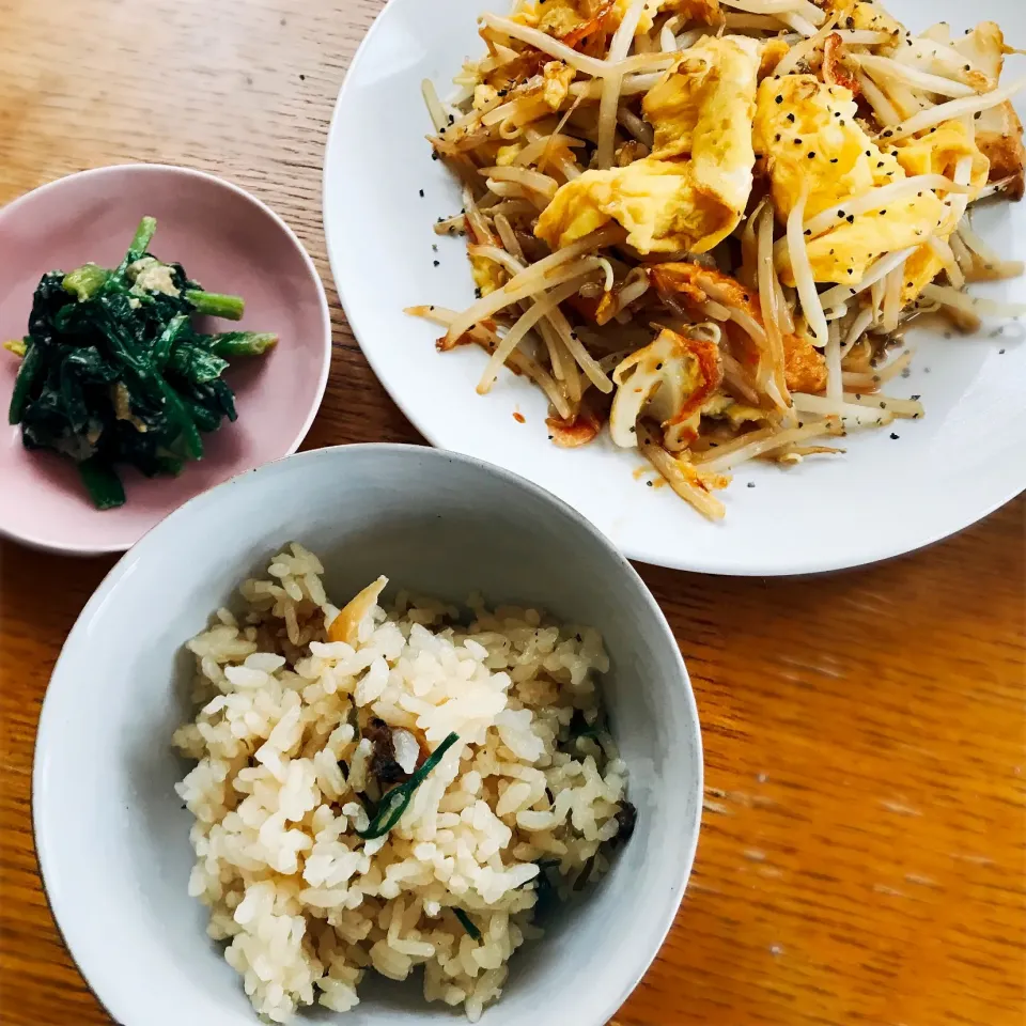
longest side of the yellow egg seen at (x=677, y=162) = 7 centimeters
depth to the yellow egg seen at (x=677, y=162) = 33 centimeters
